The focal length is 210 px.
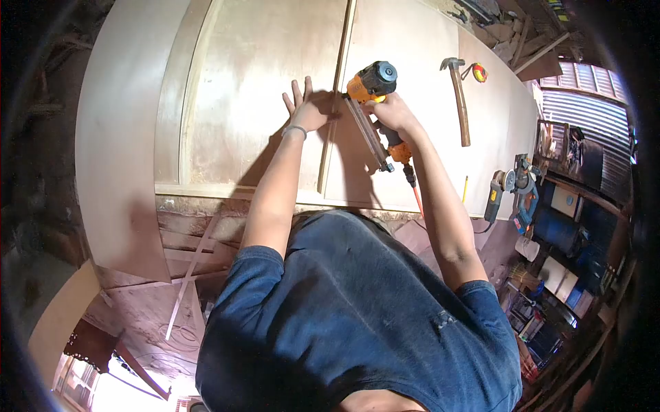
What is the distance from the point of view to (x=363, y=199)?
62.1cm

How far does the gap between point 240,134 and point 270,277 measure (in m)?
0.42

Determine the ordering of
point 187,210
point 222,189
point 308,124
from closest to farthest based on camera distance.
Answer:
point 308,124 < point 222,189 < point 187,210

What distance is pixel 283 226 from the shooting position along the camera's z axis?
1.137 feet

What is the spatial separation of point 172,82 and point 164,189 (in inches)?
12.56

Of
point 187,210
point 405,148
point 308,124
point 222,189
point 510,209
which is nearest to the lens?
point 405,148

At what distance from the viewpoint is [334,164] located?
22.44 inches

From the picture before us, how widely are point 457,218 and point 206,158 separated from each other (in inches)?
24.13

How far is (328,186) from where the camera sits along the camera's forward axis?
594 millimetres

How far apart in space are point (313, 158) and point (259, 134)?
0.17 m

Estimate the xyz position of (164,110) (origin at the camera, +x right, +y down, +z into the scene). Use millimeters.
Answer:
(-452, -292, 425)

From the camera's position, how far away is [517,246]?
6.445 feet

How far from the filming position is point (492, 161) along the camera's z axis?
2.309 feet

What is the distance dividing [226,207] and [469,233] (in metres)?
0.66

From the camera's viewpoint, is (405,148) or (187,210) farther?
(187,210)

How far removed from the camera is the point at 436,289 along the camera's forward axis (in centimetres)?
29.0

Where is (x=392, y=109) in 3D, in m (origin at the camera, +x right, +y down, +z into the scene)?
(0.124, -0.183, 0.329)

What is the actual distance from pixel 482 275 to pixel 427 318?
0.14 meters

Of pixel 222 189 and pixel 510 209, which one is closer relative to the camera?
pixel 222 189

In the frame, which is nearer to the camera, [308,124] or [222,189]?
[308,124]

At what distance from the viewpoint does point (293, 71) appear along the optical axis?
0.48 m

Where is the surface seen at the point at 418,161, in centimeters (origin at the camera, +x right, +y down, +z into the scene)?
(16.9, -8.9, 33.7)

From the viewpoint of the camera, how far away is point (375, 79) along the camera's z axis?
0.29 m
